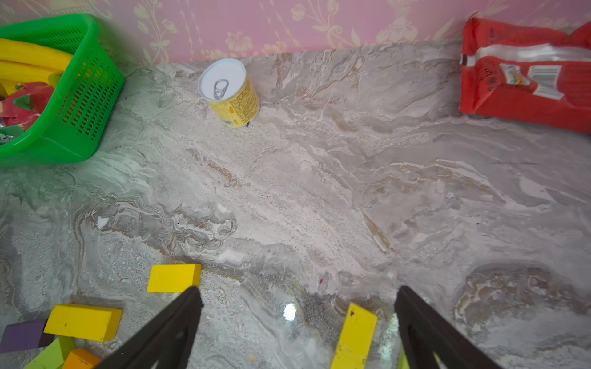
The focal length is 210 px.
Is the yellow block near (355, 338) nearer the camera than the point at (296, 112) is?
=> Yes.
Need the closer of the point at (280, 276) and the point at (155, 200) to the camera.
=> The point at (280, 276).
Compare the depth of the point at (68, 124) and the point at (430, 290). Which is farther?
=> The point at (68, 124).
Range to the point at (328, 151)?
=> ~304 mm.
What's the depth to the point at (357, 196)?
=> ~273 mm.
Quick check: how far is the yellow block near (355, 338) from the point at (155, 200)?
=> ~321 mm.
